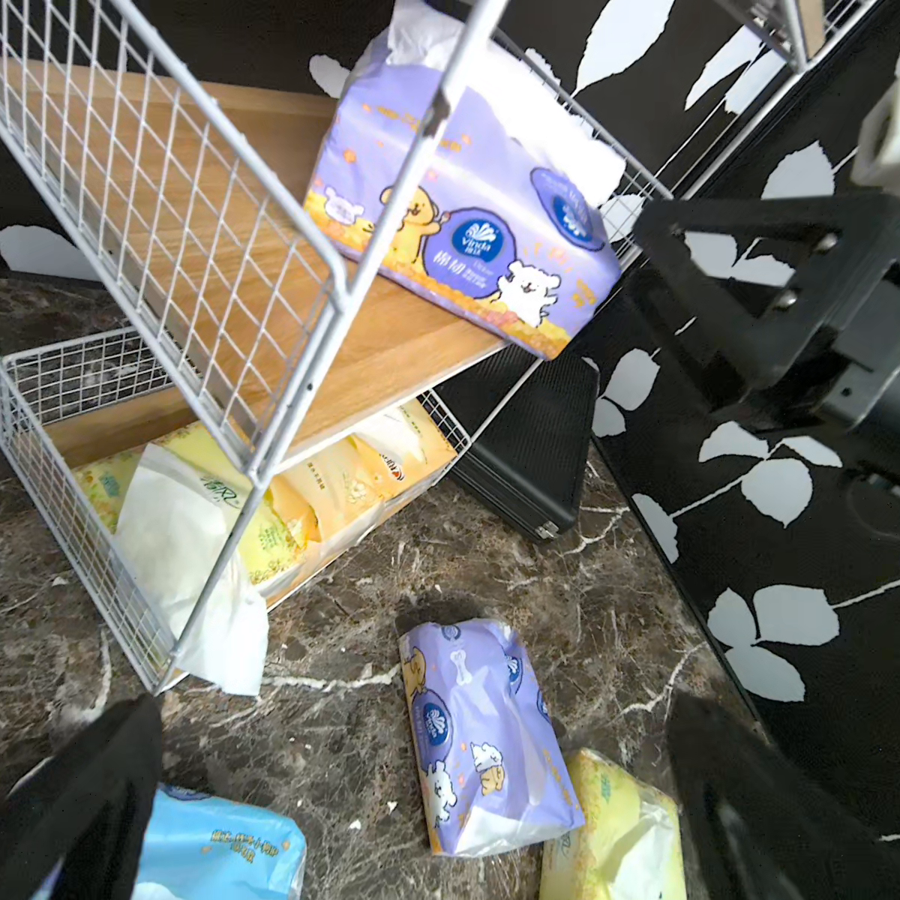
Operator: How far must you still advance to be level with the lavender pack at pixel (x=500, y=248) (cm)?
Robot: 17.3 centimeters in the pointing direction.
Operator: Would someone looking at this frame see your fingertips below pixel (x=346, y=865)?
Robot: No.
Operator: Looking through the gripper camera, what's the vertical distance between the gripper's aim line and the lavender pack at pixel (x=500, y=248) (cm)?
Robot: That's 5.7 centimeters up, gripper frame.
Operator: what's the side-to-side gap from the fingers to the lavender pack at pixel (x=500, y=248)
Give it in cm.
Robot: 3.4 centimeters right, approximately.
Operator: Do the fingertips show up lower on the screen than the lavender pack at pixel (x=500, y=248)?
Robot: Yes.
